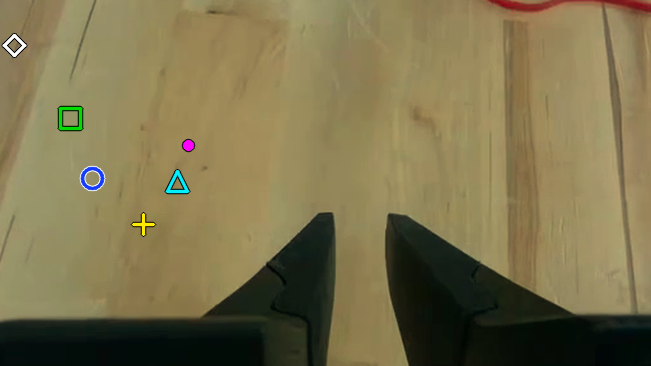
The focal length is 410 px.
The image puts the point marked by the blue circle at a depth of 14.6 cm.
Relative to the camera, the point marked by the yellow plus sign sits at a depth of 14.3 cm.
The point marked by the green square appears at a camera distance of 15.0 cm.
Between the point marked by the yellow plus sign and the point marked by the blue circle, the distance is 2.5 cm.
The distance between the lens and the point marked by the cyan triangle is 14.7 cm.
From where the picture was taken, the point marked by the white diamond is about 15.6 cm away.
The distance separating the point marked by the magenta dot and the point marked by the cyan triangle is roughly 1.4 cm.
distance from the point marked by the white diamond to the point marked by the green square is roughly 3.9 cm
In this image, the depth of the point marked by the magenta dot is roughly 15.0 cm.
